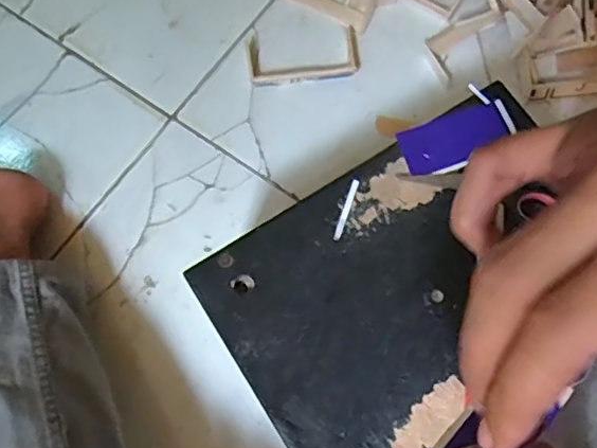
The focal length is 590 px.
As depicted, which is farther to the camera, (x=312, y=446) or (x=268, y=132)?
(x=268, y=132)

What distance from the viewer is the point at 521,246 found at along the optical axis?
161 millimetres

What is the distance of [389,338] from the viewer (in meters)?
0.390

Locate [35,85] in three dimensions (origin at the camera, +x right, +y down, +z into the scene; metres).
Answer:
(-0.267, -0.141, 0.627)

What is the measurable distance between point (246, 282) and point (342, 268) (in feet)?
0.221

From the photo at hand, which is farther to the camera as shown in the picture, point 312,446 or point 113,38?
point 113,38

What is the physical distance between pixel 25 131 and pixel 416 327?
1.447 ft

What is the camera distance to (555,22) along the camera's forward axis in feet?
1.865

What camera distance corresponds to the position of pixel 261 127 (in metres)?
0.592

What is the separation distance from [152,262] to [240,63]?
217 millimetres

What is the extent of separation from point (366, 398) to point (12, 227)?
1.138 ft

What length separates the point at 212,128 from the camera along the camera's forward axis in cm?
59.4

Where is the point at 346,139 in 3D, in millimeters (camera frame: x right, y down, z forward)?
(48, -83, 586)

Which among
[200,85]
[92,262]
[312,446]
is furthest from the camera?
[200,85]

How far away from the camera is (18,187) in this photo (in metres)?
0.557

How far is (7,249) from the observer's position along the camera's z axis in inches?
20.25

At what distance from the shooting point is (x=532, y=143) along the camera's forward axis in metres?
0.190

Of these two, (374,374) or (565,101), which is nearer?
(374,374)

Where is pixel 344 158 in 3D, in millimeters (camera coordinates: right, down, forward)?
(45, -64, 577)

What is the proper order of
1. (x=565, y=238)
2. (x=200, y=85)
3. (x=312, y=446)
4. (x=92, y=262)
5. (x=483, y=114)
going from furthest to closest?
1. (x=200, y=85)
2. (x=92, y=262)
3. (x=483, y=114)
4. (x=312, y=446)
5. (x=565, y=238)

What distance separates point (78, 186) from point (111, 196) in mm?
38

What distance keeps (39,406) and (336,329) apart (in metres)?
0.215

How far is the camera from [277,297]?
0.407m
